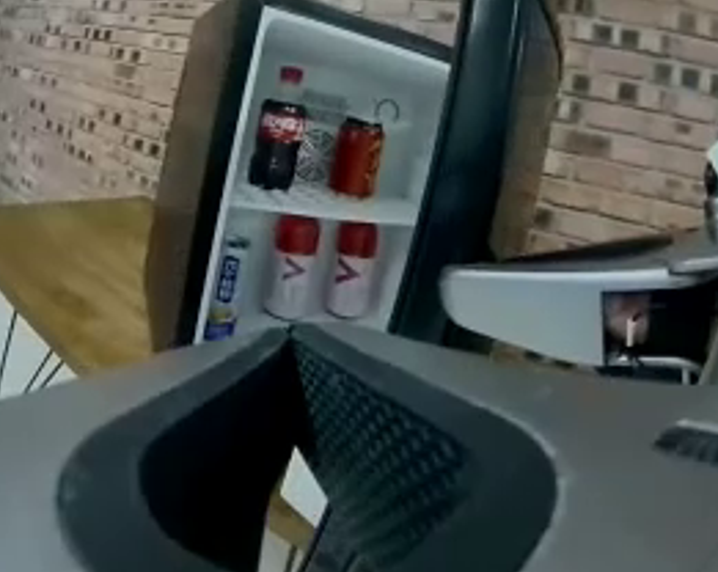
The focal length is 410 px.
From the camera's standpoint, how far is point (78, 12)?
1.169 meters

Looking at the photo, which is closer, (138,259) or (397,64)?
(397,64)

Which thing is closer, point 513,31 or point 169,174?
point 513,31

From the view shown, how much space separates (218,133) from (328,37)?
15.8 cm

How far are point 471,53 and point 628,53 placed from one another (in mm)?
889

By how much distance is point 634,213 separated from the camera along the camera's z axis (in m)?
0.881

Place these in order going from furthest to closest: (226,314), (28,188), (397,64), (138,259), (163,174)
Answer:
1. (28,188)
2. (138,259)
3. (163,174)
4. (226,314)
5. (397,64)

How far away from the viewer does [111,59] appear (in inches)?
46.39

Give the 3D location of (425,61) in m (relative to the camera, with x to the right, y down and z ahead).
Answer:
(0.085, -0.249, 0.433)

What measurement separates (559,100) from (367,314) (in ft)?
2.052

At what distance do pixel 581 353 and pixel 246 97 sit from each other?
12.78 inches

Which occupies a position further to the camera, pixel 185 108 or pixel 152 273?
pixel 152 273

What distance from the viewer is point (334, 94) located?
0.601m

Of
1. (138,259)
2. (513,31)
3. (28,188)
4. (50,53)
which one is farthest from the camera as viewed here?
(28,188)

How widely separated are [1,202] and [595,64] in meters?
2.477

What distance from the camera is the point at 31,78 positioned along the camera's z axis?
135.5 centimetres

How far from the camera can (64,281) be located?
25.06 inches

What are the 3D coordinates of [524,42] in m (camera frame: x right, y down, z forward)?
(0.082, -0.105, 0.168)

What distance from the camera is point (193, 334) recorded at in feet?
1.397

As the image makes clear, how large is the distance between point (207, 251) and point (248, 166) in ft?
0.560

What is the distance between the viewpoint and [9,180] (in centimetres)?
156.5

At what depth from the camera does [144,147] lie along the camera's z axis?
48.35 inches

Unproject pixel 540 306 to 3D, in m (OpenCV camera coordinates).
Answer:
(0.070, 0.011, 0.169)
